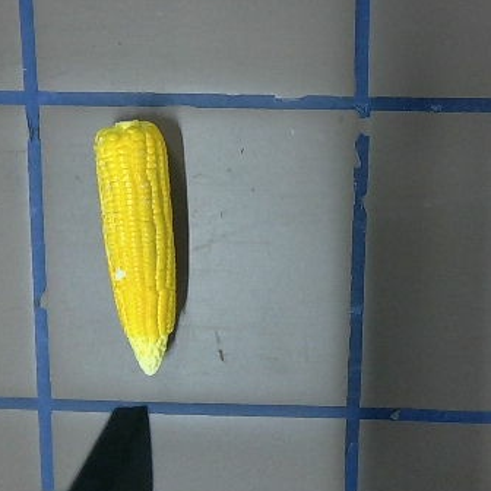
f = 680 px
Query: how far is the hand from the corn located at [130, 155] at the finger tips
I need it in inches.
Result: 13
